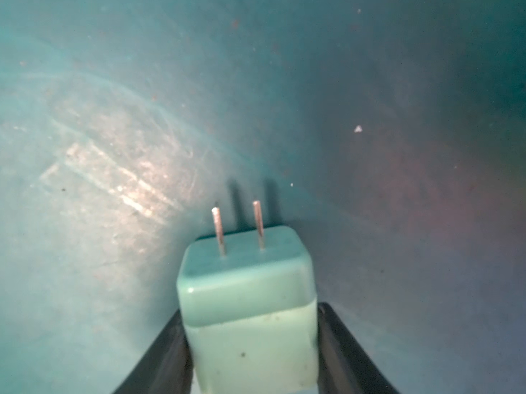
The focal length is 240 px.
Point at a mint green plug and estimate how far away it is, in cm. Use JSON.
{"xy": [248, 292], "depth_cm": 7.3}
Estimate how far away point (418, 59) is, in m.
0.092
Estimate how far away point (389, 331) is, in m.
0.113
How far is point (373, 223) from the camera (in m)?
0.102
